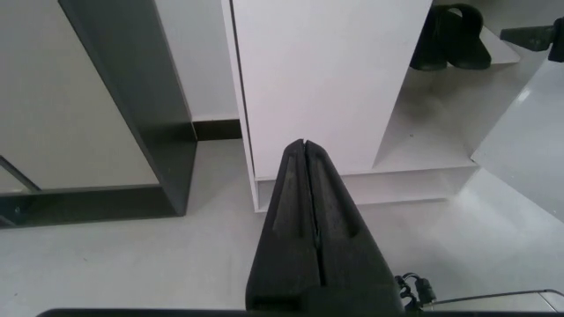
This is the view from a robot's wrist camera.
How far is the spot at pixel column 454, row 89 from where the picture was taken, in millimeters? A rough figure will do.
593
Camera-wise, the spot at pixel column 478, row 207 or the spot at pixel column 493, row 129, which is closer?
spot at pixel column 493, row 129
Kindly provide the distance between the spot at pixel column 493, row 129 and the spot at pixel column 454, row 89. [millimeters] A rough figure will do.
140
Give me the depth of the spot at pixel column 34, row 163. [millimeters] A rough figure will do.
458
The spot at pixel column 518, row 63 and the spot at pixel column 547, row 222: which is further from the camera?
spot at pixel column 547, row 222
